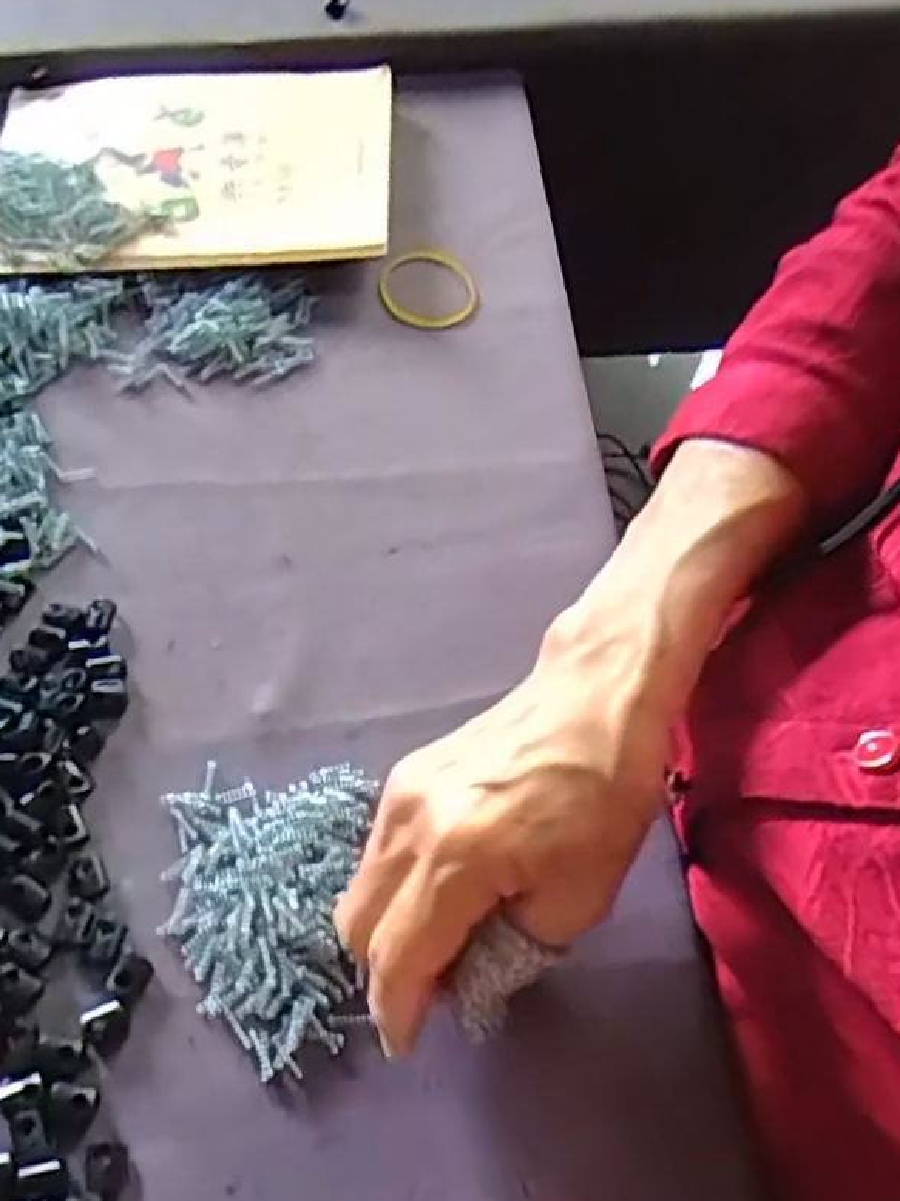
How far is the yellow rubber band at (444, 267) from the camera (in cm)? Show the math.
Opposite edges: (377, 290), (479, 290)
True size: about 4.9 cm
Size in pixels = 479 - 377 = 102 px
Focal length: about 980 px
Distance = focal length * true size / size in pixels = 980 * 4.9 / 102 = 47.1 cm
